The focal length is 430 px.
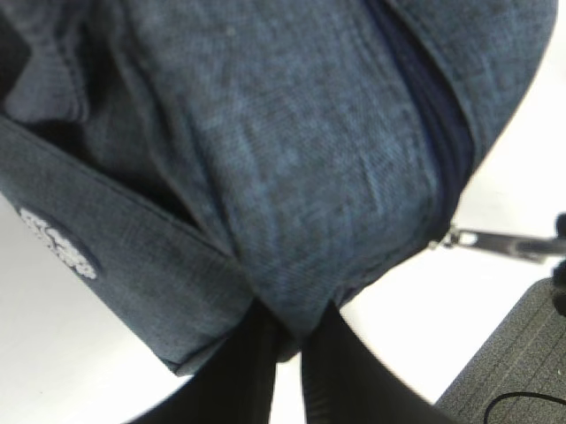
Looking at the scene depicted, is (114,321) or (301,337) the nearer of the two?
(301,337)

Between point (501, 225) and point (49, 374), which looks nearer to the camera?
point (49, 374)

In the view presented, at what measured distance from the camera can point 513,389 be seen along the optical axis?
37.03 inches

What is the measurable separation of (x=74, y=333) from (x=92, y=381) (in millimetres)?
27

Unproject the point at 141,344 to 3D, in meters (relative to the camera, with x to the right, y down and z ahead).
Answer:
(-0.079, 0.083, 0.245)

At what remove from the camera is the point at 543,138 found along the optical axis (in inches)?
15.70

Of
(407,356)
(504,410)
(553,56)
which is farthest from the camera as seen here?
(504,410)

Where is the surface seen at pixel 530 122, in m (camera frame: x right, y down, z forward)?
(0.225, -0.068, 0.399)

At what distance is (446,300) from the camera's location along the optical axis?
32.0 cm

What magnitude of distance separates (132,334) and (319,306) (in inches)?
7.23

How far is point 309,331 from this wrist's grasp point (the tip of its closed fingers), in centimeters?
2.6

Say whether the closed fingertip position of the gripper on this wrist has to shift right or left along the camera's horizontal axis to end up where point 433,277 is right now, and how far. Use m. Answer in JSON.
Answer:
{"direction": "right", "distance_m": 0.108}

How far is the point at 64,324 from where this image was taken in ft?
0.776

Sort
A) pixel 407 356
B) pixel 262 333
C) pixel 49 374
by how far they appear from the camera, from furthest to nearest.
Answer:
pixel 407 356, pixel 49 374, pixel 262 333

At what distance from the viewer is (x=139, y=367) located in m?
0.242

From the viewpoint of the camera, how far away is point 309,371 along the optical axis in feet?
0.318

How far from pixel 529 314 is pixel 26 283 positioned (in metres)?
1.073

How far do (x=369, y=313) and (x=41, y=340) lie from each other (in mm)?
197

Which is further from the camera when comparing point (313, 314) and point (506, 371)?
point (506, 371)

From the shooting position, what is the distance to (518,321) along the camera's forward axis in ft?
3.263

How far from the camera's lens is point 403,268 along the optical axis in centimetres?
31.5

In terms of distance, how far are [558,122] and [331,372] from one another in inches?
16.86

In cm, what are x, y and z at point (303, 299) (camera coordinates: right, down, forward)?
(0.5, 2.2, 9.3)

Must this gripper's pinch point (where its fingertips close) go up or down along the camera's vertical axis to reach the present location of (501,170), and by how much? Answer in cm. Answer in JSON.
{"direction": "up", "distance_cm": 5.7}

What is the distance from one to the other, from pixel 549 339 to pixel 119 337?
3.517 ft

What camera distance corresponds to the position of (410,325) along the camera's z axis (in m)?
0.305

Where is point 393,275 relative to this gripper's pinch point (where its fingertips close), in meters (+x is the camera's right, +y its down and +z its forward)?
(0.077, 0.021, 0.192)
